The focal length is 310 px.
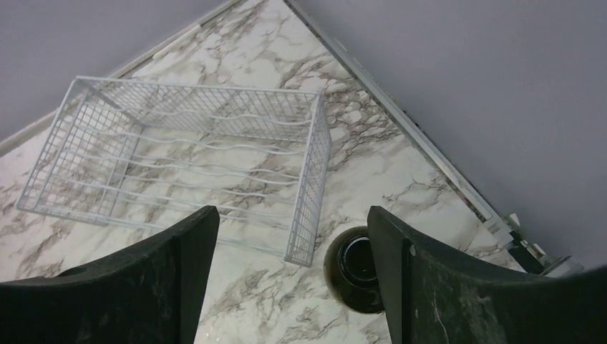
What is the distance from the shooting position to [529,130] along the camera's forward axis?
330 millimetres

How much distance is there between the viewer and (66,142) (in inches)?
23.96

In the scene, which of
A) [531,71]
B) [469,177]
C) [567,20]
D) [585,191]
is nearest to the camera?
[567,20]

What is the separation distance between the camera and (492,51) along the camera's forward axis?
0.312 meters

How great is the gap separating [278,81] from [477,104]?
1.099ft

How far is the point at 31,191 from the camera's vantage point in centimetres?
58.6

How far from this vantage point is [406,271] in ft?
0.319

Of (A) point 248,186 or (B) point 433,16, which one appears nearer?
(B) point 433,16

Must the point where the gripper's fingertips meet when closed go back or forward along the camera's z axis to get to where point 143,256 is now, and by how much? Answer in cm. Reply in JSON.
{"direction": "back", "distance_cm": 6.3}

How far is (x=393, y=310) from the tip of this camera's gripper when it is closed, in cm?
6.1

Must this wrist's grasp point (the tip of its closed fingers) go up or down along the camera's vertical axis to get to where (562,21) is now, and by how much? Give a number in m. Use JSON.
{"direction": "up", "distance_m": 0.137}

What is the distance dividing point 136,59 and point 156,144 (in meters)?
0.218

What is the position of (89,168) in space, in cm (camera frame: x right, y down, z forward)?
(-40.6, -1.0, 57.7)

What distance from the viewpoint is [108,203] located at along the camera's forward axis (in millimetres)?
545

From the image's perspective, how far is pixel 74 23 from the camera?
545mm

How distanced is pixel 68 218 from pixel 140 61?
1.109 ft

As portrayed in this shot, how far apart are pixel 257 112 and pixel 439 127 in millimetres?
307

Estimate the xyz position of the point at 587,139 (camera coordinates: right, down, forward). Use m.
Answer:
(0.256, -0.031, 0.279)

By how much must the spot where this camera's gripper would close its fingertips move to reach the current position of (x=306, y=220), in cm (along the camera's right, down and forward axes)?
(0.7, 4.3, 26.9)

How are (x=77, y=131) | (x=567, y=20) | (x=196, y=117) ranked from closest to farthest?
1. (x=567, y=20)
2. (x=196, y=117)
3. (x=77, y=131)

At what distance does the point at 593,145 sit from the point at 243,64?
53.1cm

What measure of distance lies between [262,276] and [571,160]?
0.401 m

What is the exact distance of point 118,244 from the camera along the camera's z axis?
51.8 cm

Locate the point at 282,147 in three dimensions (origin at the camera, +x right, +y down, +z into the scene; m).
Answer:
(-0.039, -0.044, 0.525)

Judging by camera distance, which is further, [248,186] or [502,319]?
[248,186]

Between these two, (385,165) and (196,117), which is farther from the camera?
(196,117)

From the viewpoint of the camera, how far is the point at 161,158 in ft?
1.830
